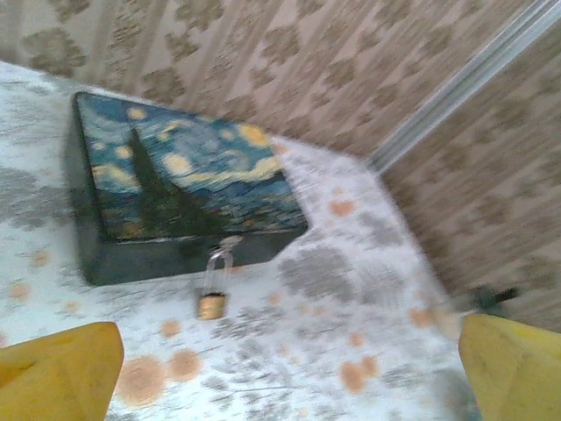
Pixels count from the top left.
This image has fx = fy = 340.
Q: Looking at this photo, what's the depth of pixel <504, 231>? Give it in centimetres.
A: Somewhere near 66.8 centimetres.
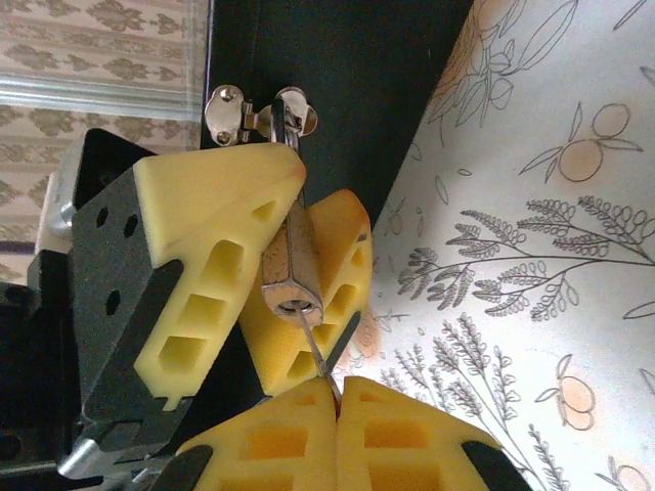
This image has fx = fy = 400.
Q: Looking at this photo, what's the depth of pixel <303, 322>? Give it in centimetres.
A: Somewhere near 10.1 centimetres.
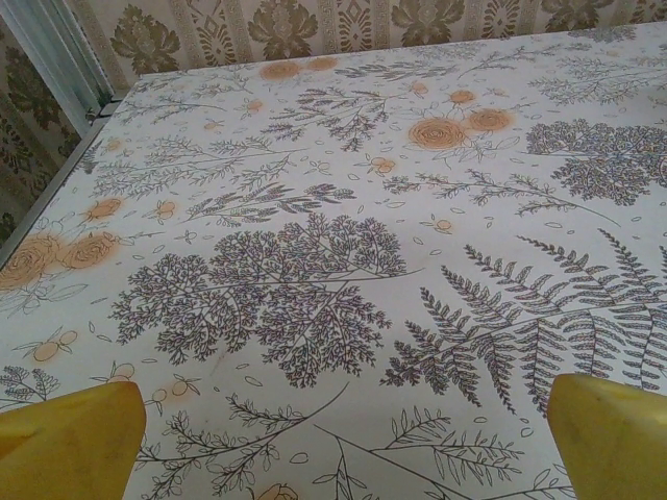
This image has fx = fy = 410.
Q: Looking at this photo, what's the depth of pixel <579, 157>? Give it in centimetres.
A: Somewhere near 25.9 centimetres.
